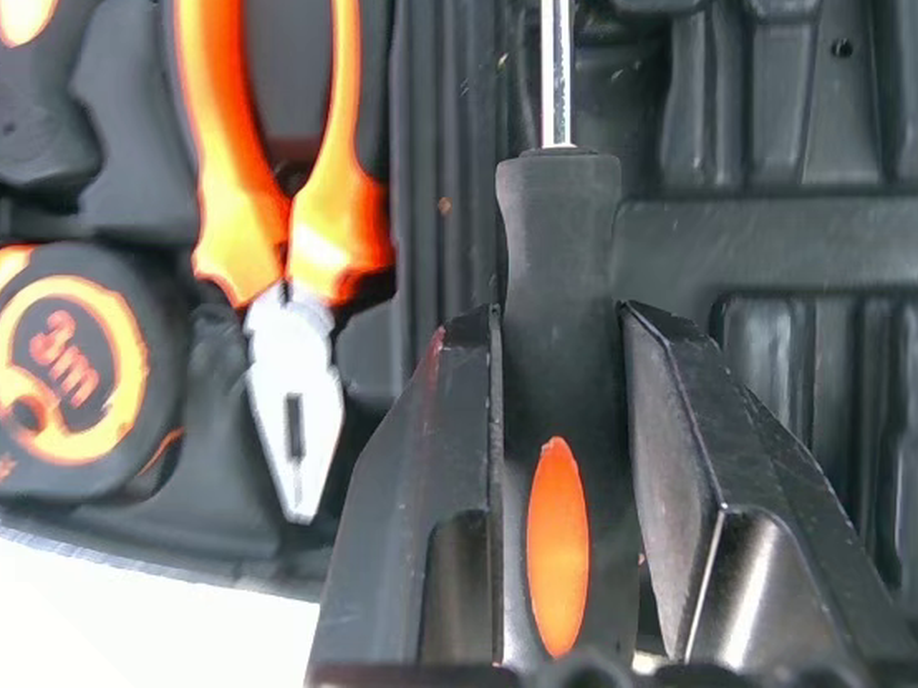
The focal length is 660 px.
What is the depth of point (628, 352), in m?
0.089
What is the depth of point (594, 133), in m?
0.126
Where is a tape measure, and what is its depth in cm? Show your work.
Pixel: (80, 324)
Endpoints: (81, 244), (81, 499)
Apparent size = 499 - 244 = 255 px
Physical size ≈ 6.3 cm
Distance from the camera = focal length × physical size / apparent size = 660 × 6.3 / 255 = 16.3 cm
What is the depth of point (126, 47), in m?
0.146
